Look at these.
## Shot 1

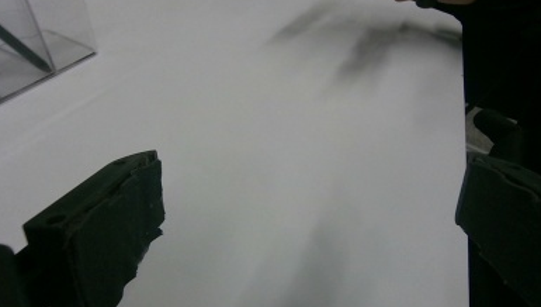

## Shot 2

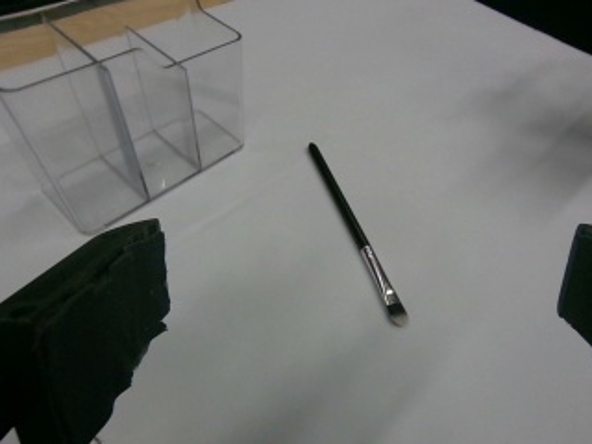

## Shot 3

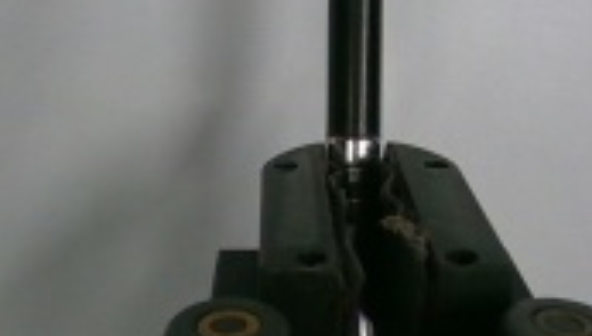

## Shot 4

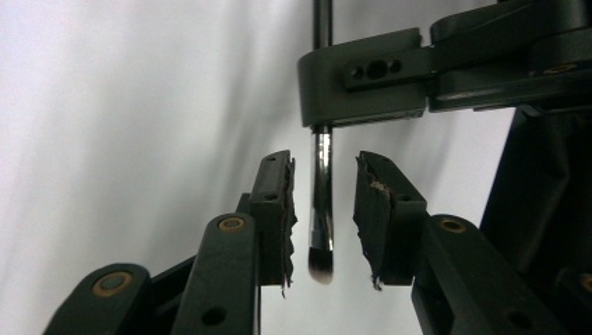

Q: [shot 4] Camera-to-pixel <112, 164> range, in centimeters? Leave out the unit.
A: 16.8
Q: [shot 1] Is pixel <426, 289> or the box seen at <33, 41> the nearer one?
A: pixel <426, 289>
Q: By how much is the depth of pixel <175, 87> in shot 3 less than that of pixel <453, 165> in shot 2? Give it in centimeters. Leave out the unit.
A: 17.9
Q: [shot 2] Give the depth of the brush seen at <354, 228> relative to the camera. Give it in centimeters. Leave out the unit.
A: 26.5
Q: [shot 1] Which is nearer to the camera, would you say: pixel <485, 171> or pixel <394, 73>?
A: pixel <485, 171>
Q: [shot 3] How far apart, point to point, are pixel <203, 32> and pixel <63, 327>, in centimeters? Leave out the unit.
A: 6.1
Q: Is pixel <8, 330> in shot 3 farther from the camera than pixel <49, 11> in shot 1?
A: no
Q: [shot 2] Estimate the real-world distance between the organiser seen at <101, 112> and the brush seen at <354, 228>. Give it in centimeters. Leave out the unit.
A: 15.9
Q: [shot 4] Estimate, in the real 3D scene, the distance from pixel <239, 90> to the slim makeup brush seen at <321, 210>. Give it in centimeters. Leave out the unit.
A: 10.1
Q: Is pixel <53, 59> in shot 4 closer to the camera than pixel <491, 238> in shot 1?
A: no
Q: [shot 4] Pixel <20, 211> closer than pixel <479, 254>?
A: no
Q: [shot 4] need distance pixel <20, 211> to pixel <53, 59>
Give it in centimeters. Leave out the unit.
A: 8.4
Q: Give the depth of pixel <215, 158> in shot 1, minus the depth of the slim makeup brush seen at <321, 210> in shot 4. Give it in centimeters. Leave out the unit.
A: 9.4
